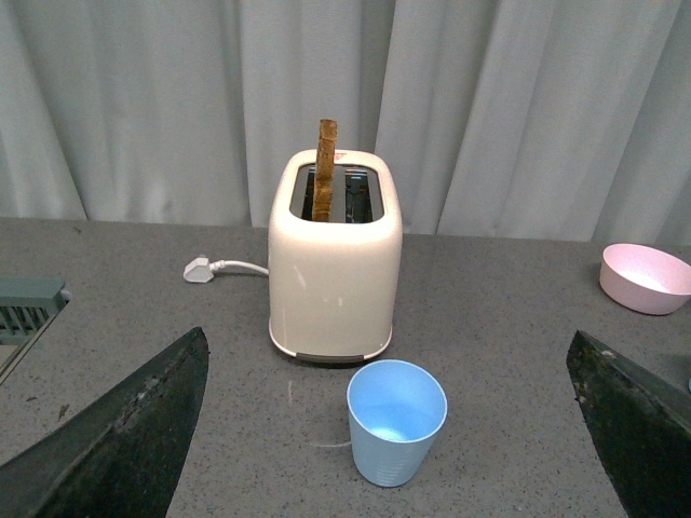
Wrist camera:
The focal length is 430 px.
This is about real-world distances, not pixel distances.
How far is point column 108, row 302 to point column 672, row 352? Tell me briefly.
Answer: About 27.5 in, straight-line.
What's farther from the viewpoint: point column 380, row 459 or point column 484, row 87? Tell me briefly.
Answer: Looks like point column 484, row 87.
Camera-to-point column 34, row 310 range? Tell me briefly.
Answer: The camera is 21.3 in from point column 34, row 310.
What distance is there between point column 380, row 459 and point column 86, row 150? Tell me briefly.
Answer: I'd say 24.9 in.
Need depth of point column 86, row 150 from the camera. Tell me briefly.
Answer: Estimated at 26.0 in.
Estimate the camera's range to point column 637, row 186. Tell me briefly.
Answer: 26.9 in.
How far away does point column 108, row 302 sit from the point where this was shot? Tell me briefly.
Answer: Estimated at 21.3 in.
